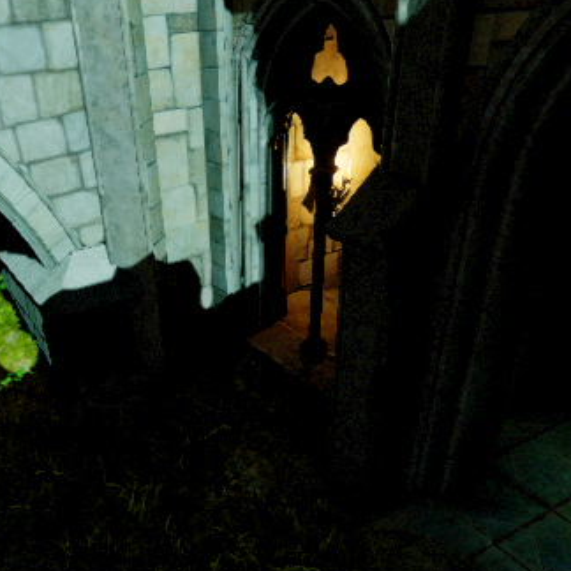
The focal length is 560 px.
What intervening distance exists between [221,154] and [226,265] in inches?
54.2

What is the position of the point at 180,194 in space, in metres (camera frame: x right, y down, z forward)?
(-1.37, -1.10, 7.24)

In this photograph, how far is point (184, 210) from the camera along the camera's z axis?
289 inches

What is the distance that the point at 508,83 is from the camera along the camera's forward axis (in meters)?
4.37

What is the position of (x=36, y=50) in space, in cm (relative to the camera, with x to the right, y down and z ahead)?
(-262, -241, 596)

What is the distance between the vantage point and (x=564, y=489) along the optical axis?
241 inches

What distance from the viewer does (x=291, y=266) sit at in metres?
8.79

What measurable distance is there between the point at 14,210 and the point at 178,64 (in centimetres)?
247

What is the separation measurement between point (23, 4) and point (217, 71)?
209 centimetres

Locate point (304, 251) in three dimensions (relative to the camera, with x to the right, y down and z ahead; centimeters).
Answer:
(19, -45, 884)

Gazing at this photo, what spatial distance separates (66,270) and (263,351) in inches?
105

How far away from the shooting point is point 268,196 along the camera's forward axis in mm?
7250

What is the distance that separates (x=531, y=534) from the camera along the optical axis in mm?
5565

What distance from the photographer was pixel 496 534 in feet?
18.1

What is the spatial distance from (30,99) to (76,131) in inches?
23.2

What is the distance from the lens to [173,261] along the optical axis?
294 inches

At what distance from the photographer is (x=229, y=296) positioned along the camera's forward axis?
7.73 meters
